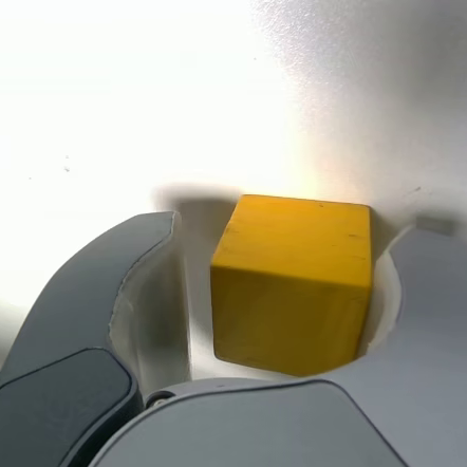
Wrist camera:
In reality, the yellow cube is 1.5 in wide.
From the viewpoint of this photo, the yellow cube is 4.0 in away.
